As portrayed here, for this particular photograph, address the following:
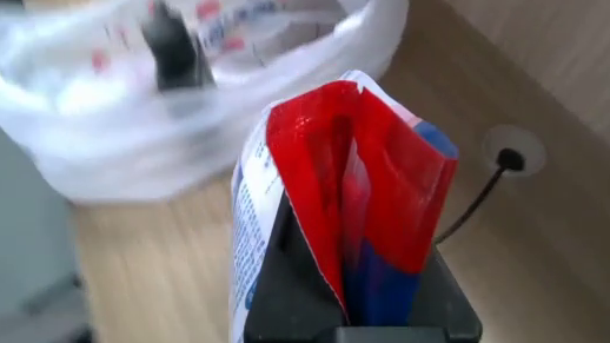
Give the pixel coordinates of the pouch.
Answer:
[333,208]

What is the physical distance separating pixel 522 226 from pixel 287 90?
0.215 m

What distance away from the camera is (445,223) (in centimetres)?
30.1

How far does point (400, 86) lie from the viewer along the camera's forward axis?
0.367 metres

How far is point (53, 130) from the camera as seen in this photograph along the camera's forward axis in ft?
0.921

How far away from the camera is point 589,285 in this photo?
276mm

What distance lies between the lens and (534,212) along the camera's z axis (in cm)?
30.3

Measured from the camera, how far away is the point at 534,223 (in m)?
0.299

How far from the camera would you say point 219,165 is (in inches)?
14.00

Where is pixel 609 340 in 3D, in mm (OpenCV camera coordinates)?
(201, 111, 260)

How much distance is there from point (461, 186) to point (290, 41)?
0.762 ft

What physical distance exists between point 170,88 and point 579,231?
340mm

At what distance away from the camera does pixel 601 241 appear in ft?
0.957

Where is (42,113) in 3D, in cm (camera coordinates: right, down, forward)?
(-18.7, -4.1, 27.0)

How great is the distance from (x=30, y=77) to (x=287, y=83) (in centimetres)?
22.9
